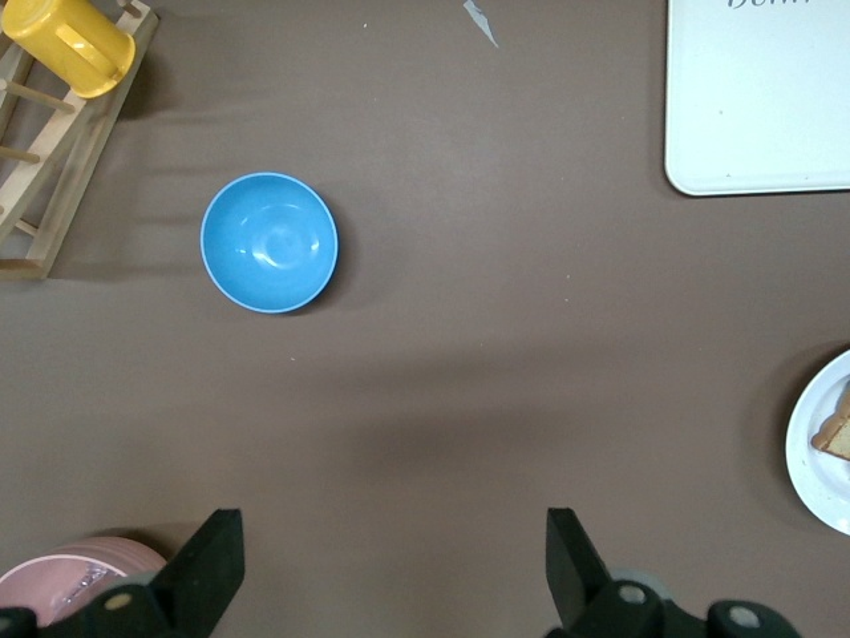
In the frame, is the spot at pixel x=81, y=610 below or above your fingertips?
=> Below
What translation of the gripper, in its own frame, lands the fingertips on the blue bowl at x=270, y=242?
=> 6.1 inches left, 4.5 inches up, 15.0 inches forward
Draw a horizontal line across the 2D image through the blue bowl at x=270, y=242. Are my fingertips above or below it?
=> Below
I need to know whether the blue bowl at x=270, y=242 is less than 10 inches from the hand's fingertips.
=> No
